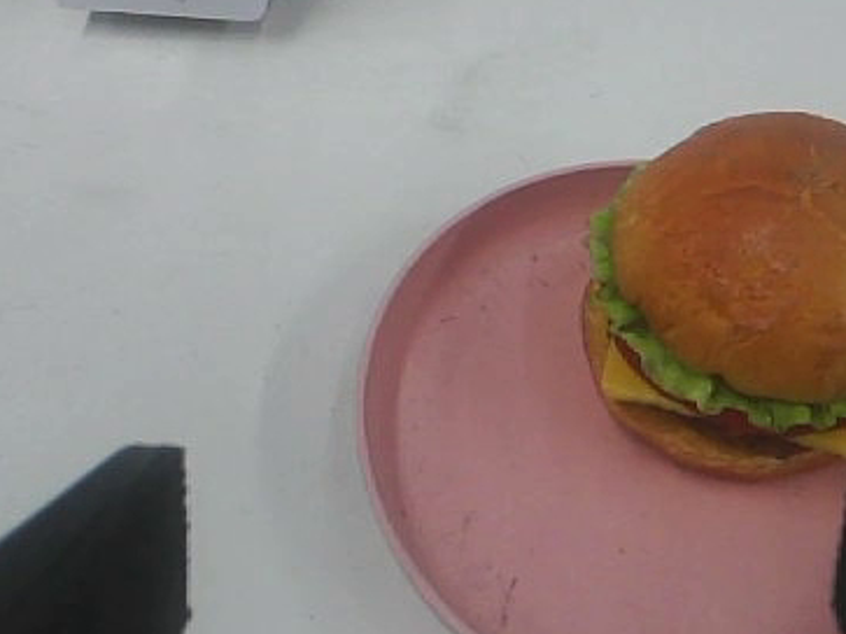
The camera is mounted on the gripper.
<question>Lateral offset direction of the burger at column 779, row 292 relative to the TCP: left or right?</question>
<answer>Right.</answer>
<question>Distance the end effector must still advance to draw even with the burger at column 779, row 292?</question>
<answer>7.8 inches.</answer>
